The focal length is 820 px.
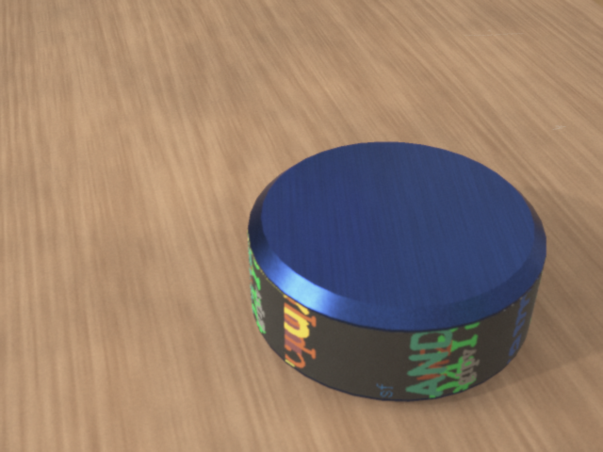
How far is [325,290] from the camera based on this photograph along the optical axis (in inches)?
8.16

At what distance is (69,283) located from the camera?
261mm

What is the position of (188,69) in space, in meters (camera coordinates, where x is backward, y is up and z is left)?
(-0.378, 0.073, 0.052)

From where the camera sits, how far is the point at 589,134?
33.3 centimetres

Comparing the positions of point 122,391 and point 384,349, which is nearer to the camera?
point 384,349

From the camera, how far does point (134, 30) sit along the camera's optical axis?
0.41 meters

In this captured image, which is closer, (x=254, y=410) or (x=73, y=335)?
(x=254, y=410)

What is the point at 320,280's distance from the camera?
21.0 cm

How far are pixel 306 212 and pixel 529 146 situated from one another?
0.13 meters

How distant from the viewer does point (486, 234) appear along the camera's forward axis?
22.5 cm

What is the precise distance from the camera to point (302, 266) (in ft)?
0.70

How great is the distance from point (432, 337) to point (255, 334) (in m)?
0.06

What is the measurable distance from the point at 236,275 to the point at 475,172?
8.2cm

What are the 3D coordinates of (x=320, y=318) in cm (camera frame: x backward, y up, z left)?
(-20.8, -2.4, -0.5)

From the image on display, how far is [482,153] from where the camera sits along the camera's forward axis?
32.2cm

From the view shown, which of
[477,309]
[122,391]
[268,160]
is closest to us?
[477,309]

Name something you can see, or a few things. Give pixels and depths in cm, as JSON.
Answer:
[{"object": "can", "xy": [394, 269], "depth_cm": 21.3}]

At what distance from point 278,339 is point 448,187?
6.8cm
